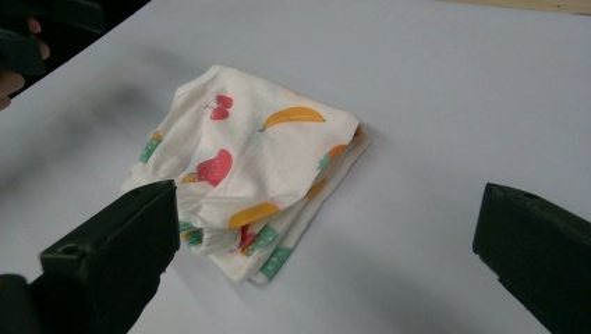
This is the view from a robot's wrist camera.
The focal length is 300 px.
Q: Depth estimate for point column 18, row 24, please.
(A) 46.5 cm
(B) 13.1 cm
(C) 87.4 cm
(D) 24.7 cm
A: D
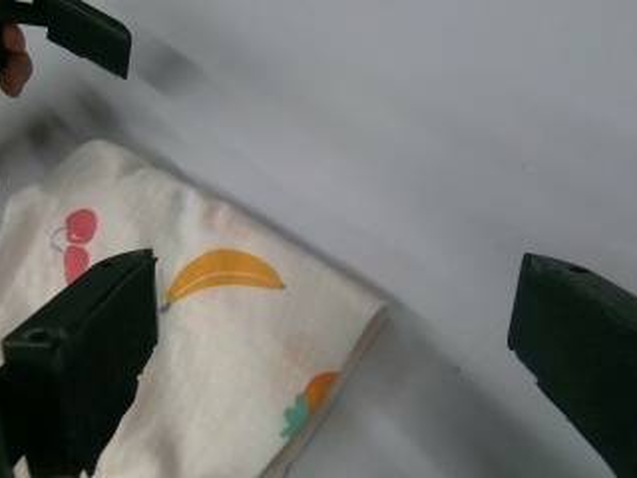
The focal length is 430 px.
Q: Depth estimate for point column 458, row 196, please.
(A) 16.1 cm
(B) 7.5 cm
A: A
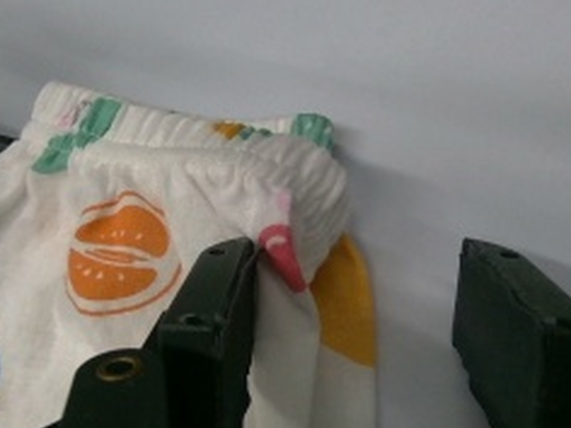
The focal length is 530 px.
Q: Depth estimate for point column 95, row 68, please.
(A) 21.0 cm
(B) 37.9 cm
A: A
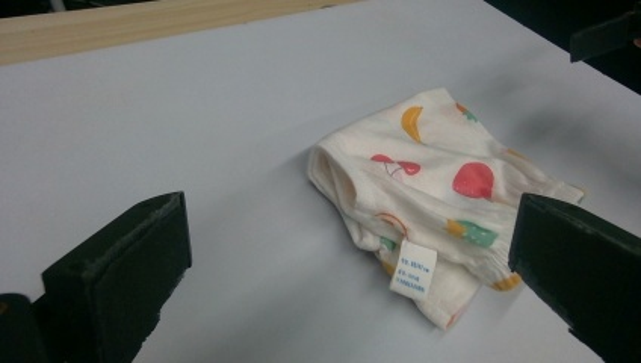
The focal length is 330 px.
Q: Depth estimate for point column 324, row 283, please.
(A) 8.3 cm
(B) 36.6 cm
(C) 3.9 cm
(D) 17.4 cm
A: D
